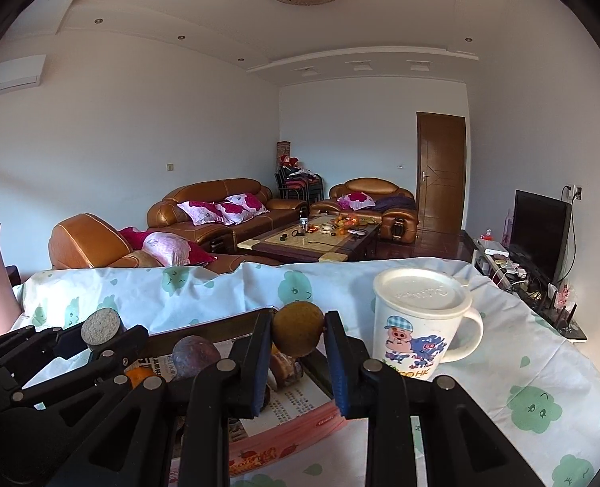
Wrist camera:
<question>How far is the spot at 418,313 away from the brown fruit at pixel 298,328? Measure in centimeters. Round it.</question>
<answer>They're about 11 cm apart.</answer>
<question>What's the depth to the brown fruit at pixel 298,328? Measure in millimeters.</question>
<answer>The brown fruit at pixel 298,328 sits about 106 mm away.</answer>
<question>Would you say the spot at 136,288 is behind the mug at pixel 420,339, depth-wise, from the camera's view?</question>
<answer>yes</answer>
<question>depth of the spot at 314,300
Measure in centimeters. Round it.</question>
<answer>Around 31 cm.</answer>
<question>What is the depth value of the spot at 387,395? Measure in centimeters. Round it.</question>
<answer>Around 6 cm.</answer>
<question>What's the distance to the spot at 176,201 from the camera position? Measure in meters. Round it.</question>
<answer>I'd say 2.45 m.</answer>
